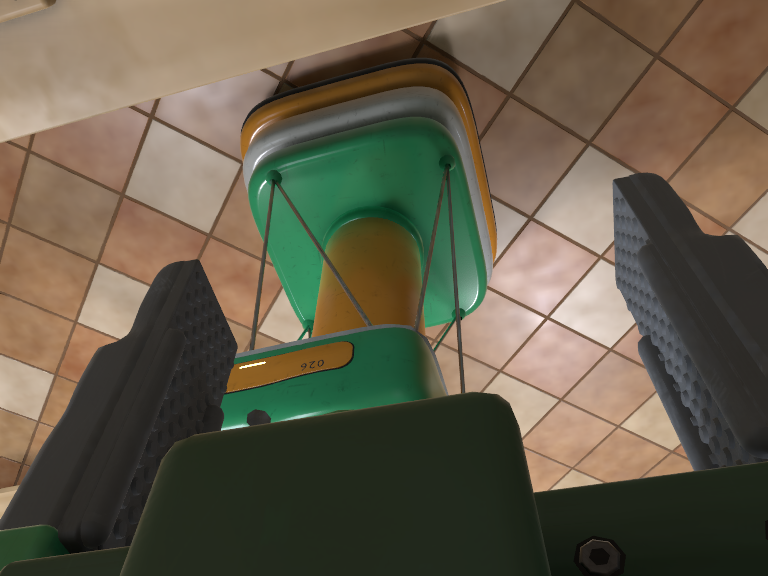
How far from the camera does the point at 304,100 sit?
1.22 meters

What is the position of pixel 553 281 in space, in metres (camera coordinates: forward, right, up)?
(1.601, 0.409, 0.016)

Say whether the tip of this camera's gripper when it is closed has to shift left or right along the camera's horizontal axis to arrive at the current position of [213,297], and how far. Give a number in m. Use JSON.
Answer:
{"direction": "left", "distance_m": 0.047}

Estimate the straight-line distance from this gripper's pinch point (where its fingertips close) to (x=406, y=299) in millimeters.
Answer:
811

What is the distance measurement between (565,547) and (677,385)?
0.217 ft

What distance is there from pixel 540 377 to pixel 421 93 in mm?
927

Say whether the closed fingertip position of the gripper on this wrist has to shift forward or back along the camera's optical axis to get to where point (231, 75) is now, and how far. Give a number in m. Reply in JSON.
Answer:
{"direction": "forward", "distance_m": 0.267}

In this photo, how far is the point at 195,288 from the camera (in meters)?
0.15

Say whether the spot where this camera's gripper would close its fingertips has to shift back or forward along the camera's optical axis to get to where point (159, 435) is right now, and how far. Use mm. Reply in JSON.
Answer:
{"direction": "back", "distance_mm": 35}

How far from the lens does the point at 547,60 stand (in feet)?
4.27

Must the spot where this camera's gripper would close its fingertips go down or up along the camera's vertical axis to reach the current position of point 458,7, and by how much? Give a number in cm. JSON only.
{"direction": "up", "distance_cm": 16.5}

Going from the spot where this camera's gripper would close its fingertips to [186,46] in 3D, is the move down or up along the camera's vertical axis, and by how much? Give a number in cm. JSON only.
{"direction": "up", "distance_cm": 14.7}

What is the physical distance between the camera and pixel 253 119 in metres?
1.25

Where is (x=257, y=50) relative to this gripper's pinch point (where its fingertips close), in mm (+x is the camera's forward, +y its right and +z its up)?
(258, -85, 144)

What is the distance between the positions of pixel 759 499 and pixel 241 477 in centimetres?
5.0

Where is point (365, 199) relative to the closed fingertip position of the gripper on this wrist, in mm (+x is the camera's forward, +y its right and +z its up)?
(986, -38, 148)

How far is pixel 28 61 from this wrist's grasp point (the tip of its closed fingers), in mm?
377

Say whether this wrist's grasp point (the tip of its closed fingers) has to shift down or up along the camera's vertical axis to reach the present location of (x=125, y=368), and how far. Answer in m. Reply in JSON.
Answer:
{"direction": "down", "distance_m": 0.020}

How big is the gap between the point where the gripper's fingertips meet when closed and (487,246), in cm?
114.9

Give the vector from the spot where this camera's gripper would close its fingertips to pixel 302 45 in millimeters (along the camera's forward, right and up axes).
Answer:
(256, -57, 147)
